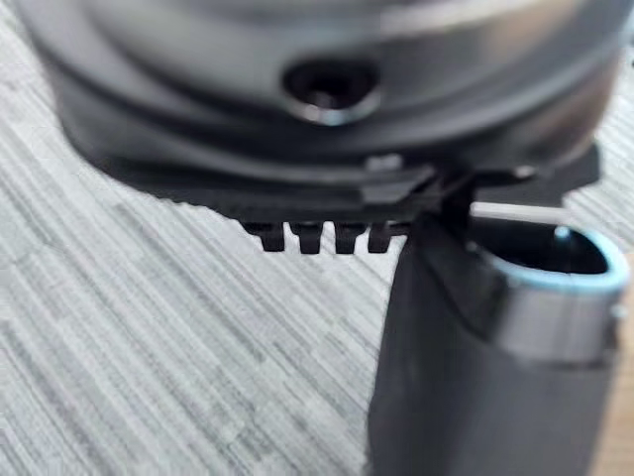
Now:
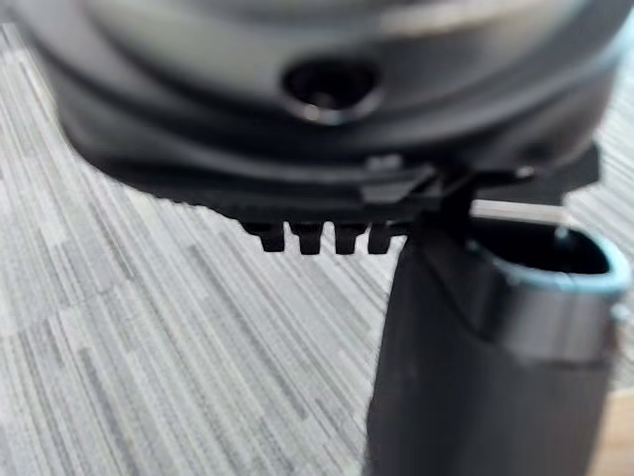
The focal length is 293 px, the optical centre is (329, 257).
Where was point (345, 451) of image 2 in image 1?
[305, 385]
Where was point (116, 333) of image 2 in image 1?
[40, 303]
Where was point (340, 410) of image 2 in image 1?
[298, 349]
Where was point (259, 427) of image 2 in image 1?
[215, 376]
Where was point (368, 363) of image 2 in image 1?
[322, 304]
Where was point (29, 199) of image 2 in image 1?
out of view
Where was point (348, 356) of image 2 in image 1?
[302, 300]
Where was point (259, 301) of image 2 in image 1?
[203, 256]
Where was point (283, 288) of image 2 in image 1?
[229, 240]
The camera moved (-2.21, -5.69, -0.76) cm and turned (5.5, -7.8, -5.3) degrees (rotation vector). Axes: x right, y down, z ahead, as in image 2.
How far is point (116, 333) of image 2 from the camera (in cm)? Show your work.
Same point in image 1: (40, 303)
Lens distortion: small
With the camera's turn undone = (40, 303) rotated by (-5.5, 7.8, 5.3) degrees = (103, 303)
Disparity in y = 303 - 333 = -30 px
Pixels from centre = 303 - 257 = 46 px
Depth = (focal length × move down - pixels from centre × move ahead) / disparity = (293 × (-5.69) - 46 × (-0.76)) / (-30) = (-1667.17 - (-34.96)) / (-30) = -1632.21 / (-30) = 54.4 cm
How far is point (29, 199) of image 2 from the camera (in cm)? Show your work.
Same point in image 1: out of view, so can't triangulate
Depth ≈ 66.4 cm
